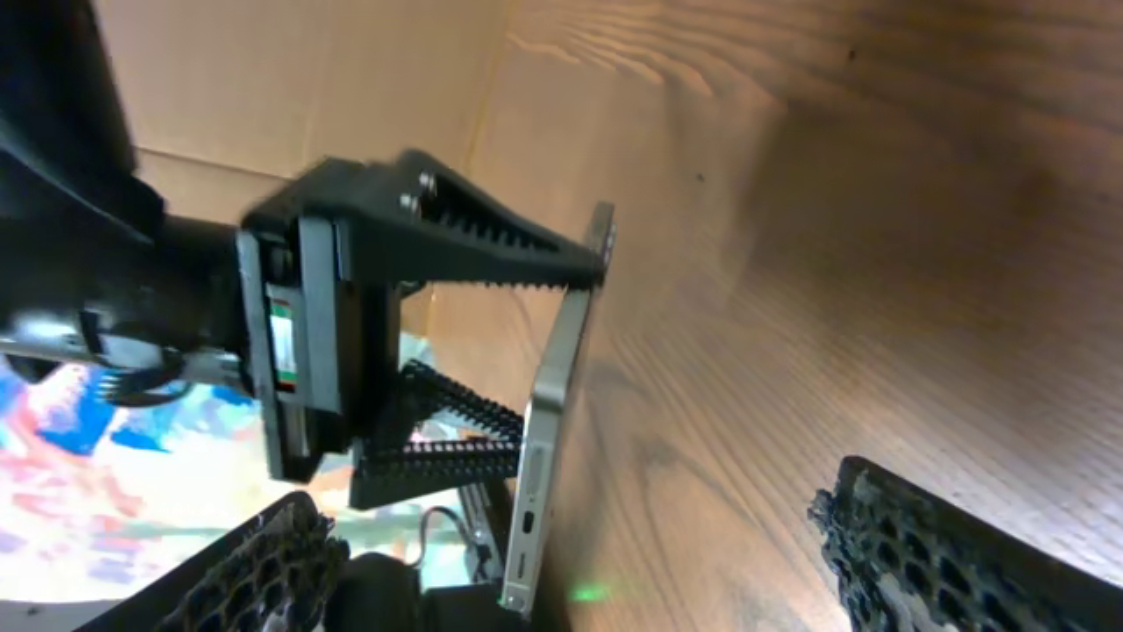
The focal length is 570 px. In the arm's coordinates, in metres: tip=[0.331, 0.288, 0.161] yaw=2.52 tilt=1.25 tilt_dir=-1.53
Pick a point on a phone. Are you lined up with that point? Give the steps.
Phone: at (560, 404)
Where the gripper would land, going straight down: (1056, 543)
Gap right in the picture ≈ -0.025 m
Gap up in the picture ≈ 0.028 m
Picture right, in the arm's axes = (cos(yaw), sin(yaw)) = (cos(2.52), sin(2.52)) = (-0.813, 0.582)
Picture up, in the arm's axes = (-sin(yaw), cos(yaw)) = (-0.582, -0.813)
Move = gap right × picture right + gap up × picture up = -0.025 × (-0.813, 0.582) + 0.028 × (-0.582, -0.813) = (0.004, -0.037) m
New position = tip + move = (0.331, 0.288) + (0.004, -0.037) = (0.335, 0.251) m
Length of the move = √(0.004² + (-0.037)²) = 0.037 m
Lined up (within 0.02 m)? 0.037 ≥ 0.02, so no
